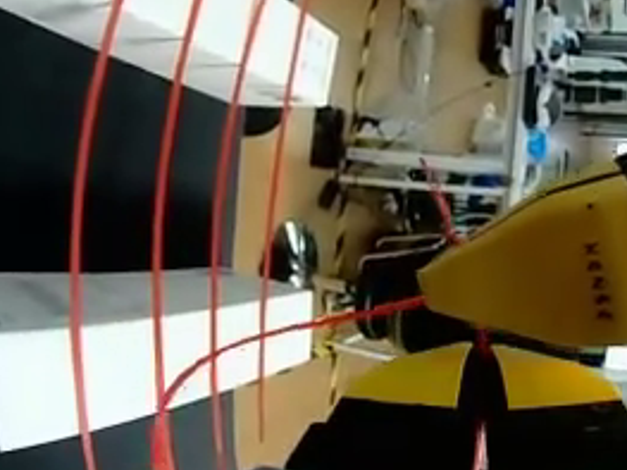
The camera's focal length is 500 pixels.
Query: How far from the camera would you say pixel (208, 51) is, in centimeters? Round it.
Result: 29
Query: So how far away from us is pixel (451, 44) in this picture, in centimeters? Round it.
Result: 298
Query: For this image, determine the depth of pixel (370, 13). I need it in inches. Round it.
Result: 82
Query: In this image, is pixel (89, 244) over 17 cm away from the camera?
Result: Yes
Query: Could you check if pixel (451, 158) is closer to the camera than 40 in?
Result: No
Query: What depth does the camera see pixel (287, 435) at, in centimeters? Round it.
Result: 198
